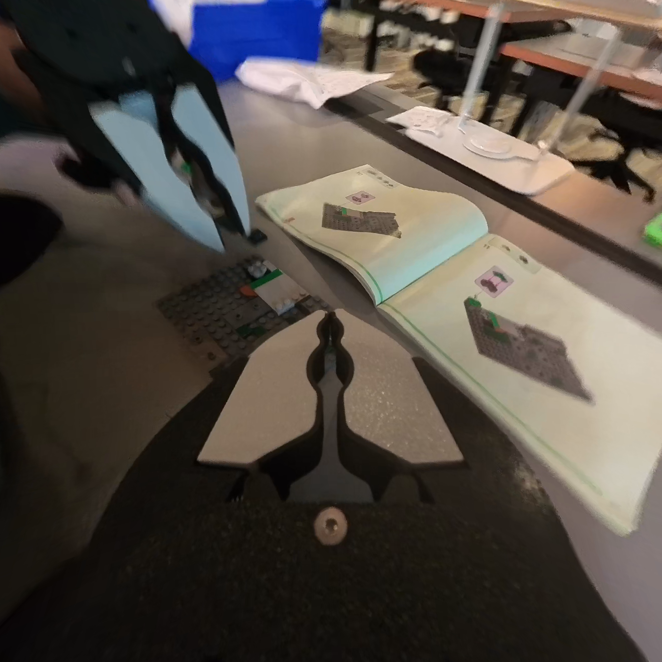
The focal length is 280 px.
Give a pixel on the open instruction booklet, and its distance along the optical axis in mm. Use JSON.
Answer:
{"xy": [412, 250], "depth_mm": 252}

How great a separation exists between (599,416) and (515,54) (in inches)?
67.44

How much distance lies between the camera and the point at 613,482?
0.551 ft

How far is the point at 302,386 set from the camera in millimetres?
84

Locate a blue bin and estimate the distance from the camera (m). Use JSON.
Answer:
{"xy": [258, 32], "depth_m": 0.511}

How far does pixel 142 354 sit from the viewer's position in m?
0.193

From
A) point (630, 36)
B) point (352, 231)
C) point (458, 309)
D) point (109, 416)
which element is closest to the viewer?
point (109, 416)

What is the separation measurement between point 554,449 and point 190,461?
0.696 ft

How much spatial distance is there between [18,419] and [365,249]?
0.260 m

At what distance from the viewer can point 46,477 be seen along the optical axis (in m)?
0.147

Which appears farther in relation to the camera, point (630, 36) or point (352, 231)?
point (630, 36)

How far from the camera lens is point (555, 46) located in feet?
4.028

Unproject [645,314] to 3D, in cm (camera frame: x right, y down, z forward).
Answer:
(29.0, -1.5, 25.6)

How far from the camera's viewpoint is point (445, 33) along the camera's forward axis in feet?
4.577

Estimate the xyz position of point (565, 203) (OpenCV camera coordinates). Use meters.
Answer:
(0.307, -0.166, 0.363)

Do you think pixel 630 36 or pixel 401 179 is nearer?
pixel 401 179

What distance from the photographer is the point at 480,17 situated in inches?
47.49

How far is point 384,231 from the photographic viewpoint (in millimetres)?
265

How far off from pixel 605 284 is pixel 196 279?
0.389m
